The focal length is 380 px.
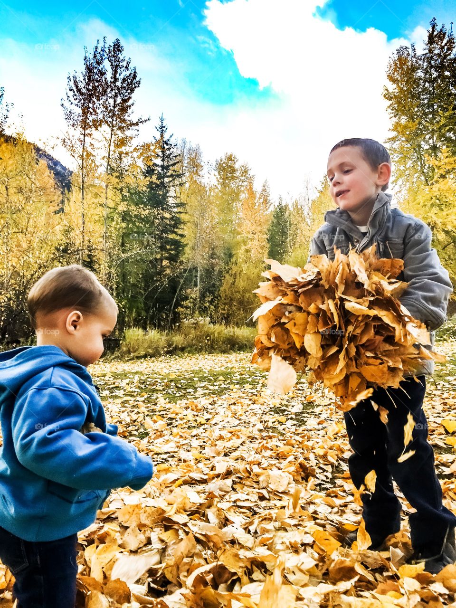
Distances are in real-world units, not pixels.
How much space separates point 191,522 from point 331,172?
188 cm

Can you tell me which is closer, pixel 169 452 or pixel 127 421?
pixel 169 452

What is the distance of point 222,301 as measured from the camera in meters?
12.4

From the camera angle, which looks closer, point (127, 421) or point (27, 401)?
point (27, 401)

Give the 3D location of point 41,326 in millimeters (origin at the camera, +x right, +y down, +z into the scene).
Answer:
(-643, 76, 1295)

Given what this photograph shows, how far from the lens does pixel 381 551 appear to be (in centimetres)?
182

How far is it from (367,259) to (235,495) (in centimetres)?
175

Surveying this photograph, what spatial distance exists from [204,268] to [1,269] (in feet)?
19.5

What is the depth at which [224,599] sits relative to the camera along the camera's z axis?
1.35 m

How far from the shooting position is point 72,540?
1.18m

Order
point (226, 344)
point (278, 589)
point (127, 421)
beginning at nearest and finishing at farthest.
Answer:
point (278, 589) < point (127, 421) < point (226, 344)

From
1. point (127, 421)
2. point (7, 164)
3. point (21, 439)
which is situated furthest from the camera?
point (7, 164)

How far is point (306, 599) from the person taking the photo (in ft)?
4.46

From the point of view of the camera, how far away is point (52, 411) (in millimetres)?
1040

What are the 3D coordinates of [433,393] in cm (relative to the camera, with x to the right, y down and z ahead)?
(305, 133, 559)

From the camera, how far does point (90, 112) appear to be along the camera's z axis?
9.73 meters

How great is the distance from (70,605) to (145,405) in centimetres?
406

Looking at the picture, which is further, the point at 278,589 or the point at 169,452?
the point at 169,452

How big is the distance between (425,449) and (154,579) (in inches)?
50.1

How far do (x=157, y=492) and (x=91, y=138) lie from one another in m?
9.70

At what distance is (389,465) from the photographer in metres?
1.70

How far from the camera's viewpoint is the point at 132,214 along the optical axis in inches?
484

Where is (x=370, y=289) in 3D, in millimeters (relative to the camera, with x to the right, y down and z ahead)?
(524, -51, 1382)
